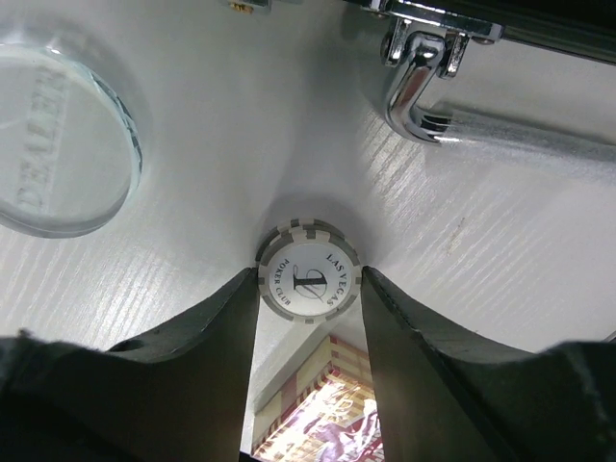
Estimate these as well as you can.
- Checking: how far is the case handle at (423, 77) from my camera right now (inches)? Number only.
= 3.9
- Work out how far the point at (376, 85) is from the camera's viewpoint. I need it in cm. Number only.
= 12.4
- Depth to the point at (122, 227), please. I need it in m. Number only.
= 0.142
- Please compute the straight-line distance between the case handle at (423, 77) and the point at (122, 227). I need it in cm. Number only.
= 11.7
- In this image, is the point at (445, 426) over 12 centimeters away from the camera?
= No
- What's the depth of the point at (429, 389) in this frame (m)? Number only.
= 0.065
